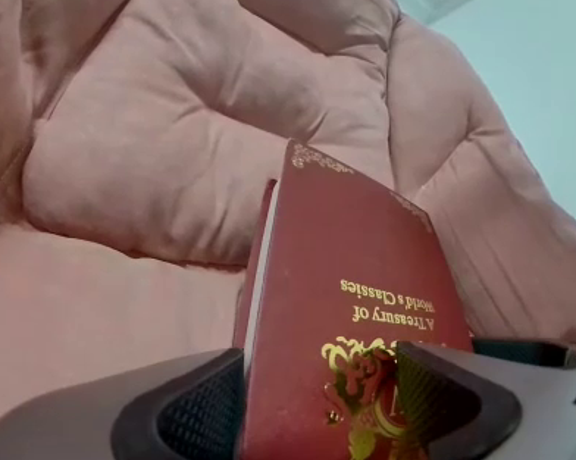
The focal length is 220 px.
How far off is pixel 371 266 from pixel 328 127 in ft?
0.618

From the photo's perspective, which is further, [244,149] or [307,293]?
[244,149]

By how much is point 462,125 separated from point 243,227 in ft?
1.038

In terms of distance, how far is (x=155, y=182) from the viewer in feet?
0.425

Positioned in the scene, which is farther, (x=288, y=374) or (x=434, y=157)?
(x=434, y=157)

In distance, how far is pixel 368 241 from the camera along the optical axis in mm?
117

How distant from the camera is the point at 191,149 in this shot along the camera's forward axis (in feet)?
0.500

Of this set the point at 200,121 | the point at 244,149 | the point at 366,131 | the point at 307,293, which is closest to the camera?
the point at 307,293

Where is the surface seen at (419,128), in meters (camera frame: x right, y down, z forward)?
(0.176, -0.141, 0.254)

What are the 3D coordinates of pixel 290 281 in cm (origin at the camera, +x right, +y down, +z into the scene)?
(0.1, 2.3, 9.6)

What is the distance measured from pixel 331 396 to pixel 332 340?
2.4cm

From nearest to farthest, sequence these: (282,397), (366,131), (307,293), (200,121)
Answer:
(282,397) → (307,293) → (200,121) → (366,131)

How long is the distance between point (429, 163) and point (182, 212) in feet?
0.942

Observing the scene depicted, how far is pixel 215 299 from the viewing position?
6.33 inches

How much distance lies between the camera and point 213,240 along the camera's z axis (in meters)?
0.165

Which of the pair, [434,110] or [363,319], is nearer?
[363,319]

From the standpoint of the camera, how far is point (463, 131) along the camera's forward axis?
0.236m

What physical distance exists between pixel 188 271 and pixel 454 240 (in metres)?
0.261

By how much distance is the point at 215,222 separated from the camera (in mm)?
163

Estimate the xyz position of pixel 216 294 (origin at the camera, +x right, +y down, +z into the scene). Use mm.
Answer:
(-55, 49, 164)

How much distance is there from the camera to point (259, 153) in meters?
0.200

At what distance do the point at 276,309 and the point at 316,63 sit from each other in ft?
0.938

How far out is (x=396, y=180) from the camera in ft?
0.874
